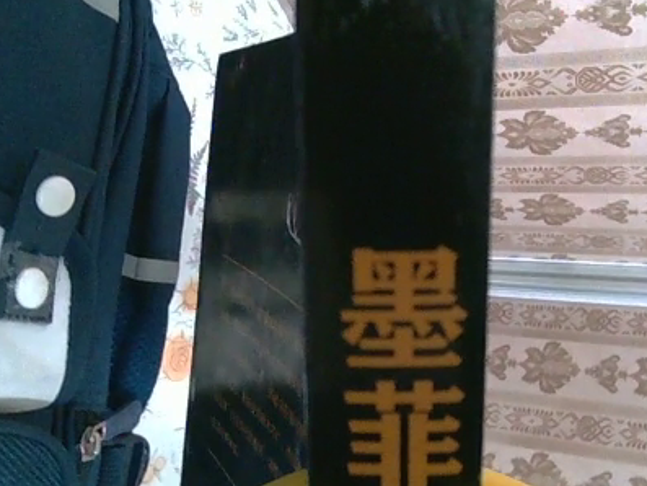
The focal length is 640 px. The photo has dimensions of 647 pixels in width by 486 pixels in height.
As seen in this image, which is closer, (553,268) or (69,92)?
(69,92)

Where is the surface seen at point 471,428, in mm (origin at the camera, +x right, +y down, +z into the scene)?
(12, 15, 50)

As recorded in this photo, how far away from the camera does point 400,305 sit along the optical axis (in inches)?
1.90

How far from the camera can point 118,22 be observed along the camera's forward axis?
0.272 meters

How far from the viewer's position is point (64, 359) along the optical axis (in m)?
0.243

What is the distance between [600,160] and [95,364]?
1.655 ft

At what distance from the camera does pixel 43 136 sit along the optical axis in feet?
0.774

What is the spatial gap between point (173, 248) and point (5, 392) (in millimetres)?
116

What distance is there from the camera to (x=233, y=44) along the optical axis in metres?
0.426

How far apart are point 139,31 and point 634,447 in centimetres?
67.7

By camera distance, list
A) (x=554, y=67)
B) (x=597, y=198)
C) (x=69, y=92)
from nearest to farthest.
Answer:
(x=69, y=92)
(x=554, y=67)
(x=597, y=198)

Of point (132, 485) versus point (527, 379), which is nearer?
point (132, 485)

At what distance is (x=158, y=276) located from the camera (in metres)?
0.312

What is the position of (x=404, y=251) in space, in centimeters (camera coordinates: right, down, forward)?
(0.6, 0.1, 4.8)

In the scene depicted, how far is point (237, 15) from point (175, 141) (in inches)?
5.90

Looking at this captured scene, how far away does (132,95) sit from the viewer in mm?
287

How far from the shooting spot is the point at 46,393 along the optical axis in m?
0.236

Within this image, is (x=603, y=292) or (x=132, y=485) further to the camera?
(x=603, y=292)

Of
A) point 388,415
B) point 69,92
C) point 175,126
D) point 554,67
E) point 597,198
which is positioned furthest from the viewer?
point 597,198

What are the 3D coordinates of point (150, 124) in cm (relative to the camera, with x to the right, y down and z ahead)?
(-8.1, -5.6, 30.9)

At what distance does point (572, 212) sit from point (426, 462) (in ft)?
2.292

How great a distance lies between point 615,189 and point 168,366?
48.4cm

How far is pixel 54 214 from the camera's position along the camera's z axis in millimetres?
236
